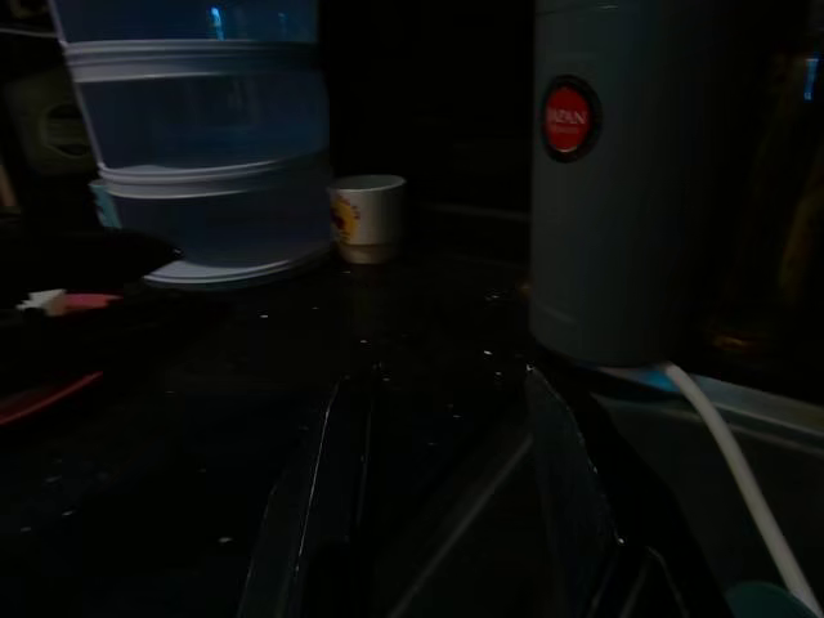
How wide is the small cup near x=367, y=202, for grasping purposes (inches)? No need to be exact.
roughly 3 in
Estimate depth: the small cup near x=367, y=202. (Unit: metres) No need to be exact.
About 0.52 m.
